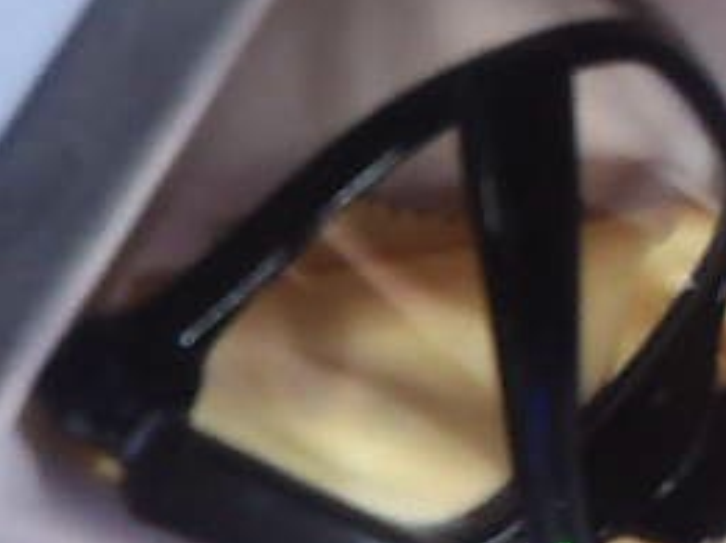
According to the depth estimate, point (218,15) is 0.092 m from the camera.
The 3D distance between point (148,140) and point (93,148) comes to 0.004 m.
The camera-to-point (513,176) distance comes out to 0.112 m.
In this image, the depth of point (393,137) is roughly 0.107 m.
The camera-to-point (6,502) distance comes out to 0.095 m.
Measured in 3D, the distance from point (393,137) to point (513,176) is 0.012 m.
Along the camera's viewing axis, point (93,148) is 0.092 m out.
